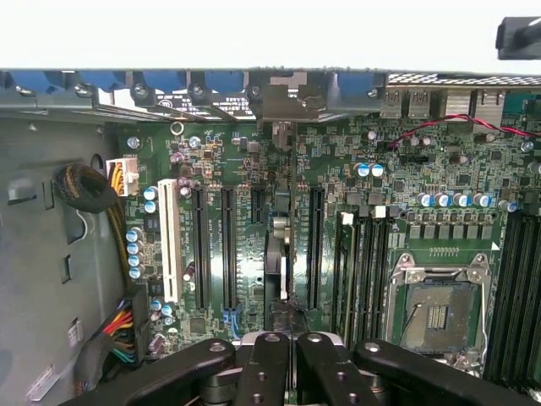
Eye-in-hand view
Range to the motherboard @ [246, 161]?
22.9 cm
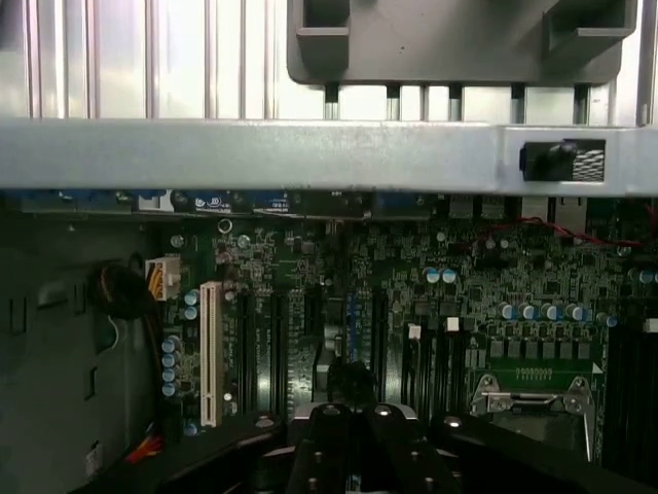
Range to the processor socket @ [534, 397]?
24.5 cm
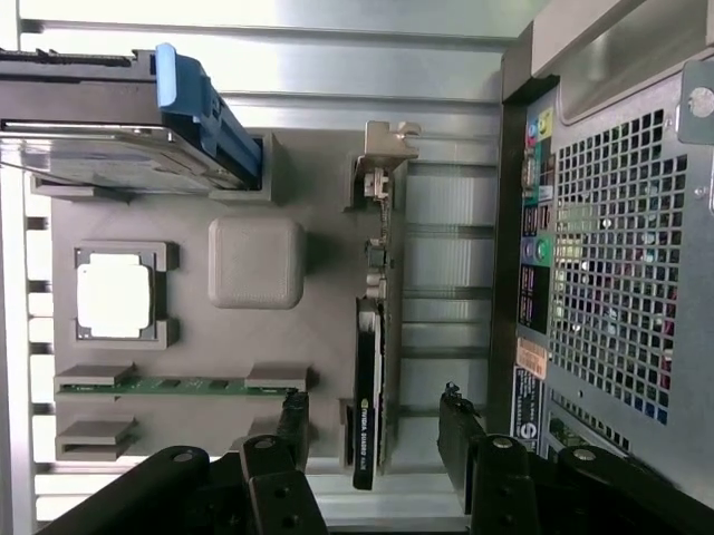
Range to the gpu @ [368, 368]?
20.6 cm
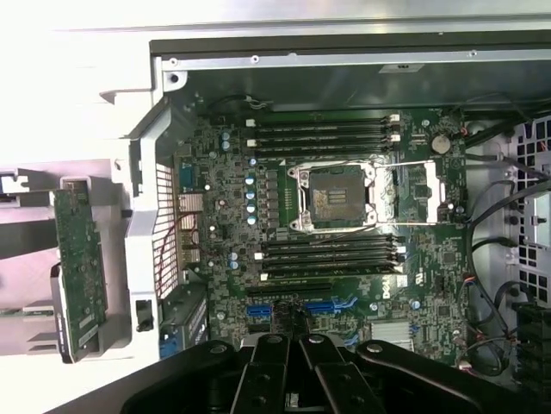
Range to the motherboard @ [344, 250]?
36.0 cm
